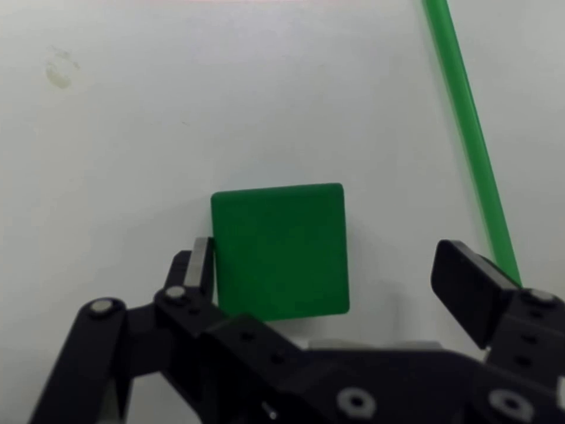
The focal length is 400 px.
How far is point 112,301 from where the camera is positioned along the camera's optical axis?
108 millimetres

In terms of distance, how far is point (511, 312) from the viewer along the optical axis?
0.114 metres

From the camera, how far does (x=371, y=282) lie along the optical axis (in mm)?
208

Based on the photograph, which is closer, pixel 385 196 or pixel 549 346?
pixel 549 346

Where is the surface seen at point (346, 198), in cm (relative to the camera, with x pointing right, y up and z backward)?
(3.1, 0.7, -20.4)

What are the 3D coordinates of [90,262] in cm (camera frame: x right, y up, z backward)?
(-9.4, -2.5, -18.8)

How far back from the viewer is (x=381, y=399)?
0.239 feet

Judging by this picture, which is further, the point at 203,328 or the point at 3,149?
the point at 3,149

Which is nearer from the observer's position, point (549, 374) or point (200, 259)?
point (549, 374)

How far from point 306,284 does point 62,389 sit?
10.0 centimetres

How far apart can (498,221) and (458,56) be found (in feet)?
0.276

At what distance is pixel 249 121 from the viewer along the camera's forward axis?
0.642ft

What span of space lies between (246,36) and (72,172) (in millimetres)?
107

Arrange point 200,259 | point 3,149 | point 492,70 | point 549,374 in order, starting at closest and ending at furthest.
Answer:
point 549,374 < point 200,259 < point 3,149 < point 492,70

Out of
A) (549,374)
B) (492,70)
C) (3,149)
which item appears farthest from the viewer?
(492,70)

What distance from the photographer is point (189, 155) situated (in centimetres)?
19.2

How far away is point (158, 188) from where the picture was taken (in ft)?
0.627

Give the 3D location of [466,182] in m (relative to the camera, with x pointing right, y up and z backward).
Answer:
(0.091, 0.015, -0.212)

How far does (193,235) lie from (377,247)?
0.092 meters

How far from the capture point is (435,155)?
20.9 cm

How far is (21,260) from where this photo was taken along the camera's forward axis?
0.183 m

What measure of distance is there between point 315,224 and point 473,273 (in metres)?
0.056

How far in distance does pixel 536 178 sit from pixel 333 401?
0.639ft
